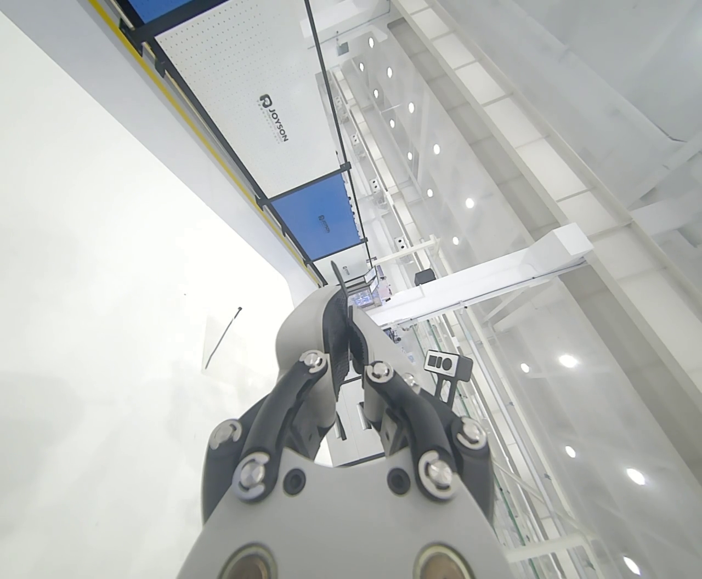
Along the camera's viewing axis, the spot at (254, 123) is 159 cm out.
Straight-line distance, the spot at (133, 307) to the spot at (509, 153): 460 cm.
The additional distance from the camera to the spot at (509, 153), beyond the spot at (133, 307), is 323 cm.
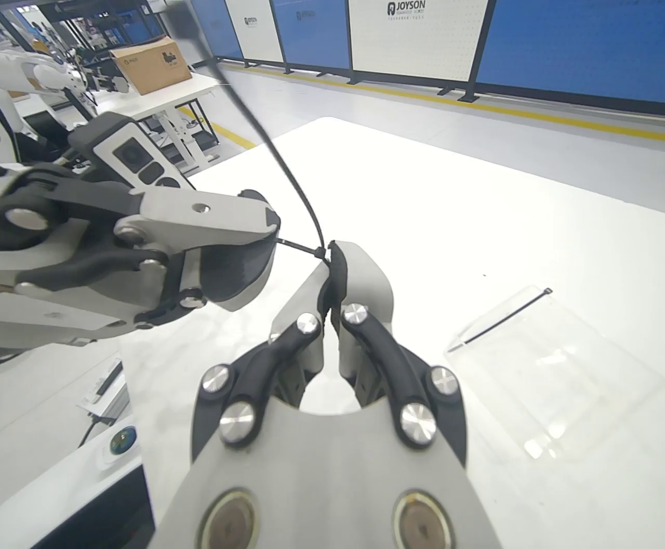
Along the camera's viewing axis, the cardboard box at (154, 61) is 119 cm out.
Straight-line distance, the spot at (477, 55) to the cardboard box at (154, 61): 209 cm.
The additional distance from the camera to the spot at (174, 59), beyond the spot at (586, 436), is 107 cm.
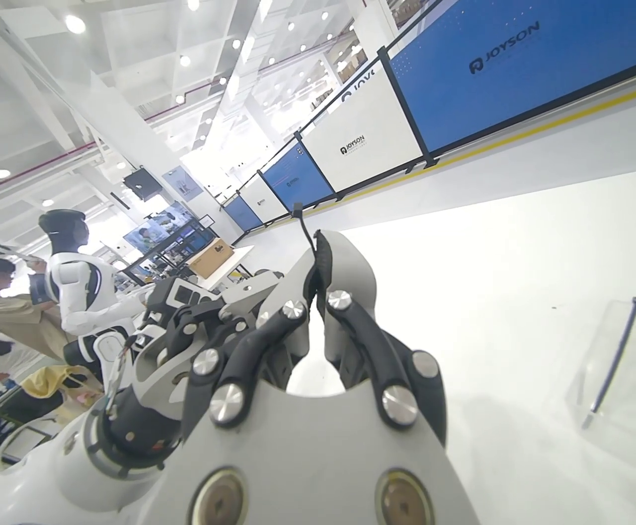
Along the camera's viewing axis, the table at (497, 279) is 28 cm out.
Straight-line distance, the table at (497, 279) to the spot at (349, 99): 244 cm.
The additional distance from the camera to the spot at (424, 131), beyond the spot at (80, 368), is 74 cm.
